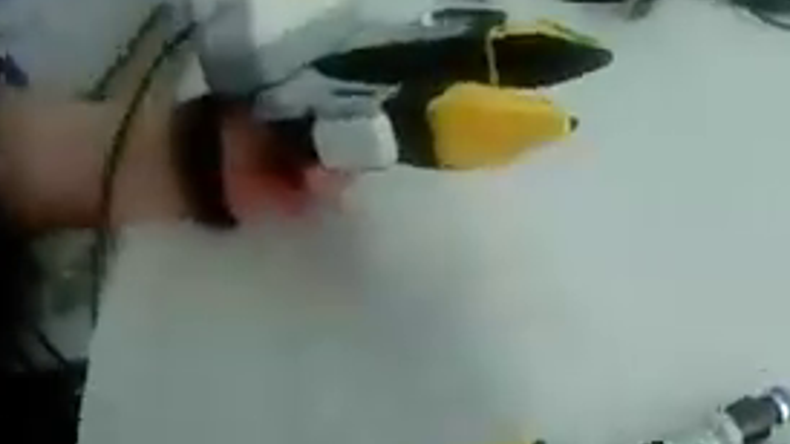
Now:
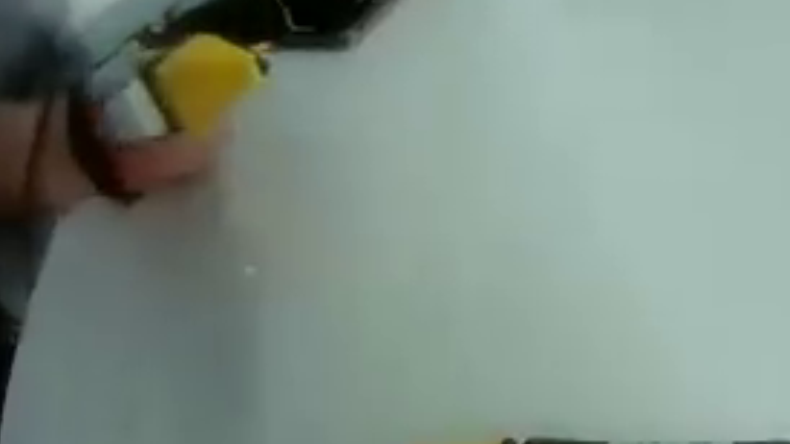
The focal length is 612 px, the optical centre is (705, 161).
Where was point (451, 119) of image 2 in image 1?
[583, 173]
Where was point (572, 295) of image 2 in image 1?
[751, 291]
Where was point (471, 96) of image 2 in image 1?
[592, 156]
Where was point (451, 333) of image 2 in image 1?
[669, 324]
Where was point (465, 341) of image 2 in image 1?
[684, 329]
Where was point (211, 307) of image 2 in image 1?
[397, 326]
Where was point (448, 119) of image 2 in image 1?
[580, 173]
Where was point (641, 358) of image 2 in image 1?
out of view
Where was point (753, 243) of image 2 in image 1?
out of view
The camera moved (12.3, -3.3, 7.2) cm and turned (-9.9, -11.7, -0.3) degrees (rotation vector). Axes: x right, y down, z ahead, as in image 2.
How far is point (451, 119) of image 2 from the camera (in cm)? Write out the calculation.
Match in image 1: (583, 173)
Lens distortion: too large to triangulate
Depth ≈ 27.3 cm
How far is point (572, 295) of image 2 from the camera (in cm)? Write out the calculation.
Match in image 1: (751, 291)
Lens distortion: small
Corrected for the turn = (751, 291) rotated by (9.9, 11.7, 0.3) degrees = (878, 186)
Disparity in x = 878 - 572 = 306 px
Pixels from centre = 878 - 705 = 173 px
Depth = (focal length * move right - pixels from centre * move ahead) / disparity = (612 * 12.3 - 173 * 7.2) / 306 = (7527.6 - 1245.6) / 306 = 6282 / 306 = 20.5 cm
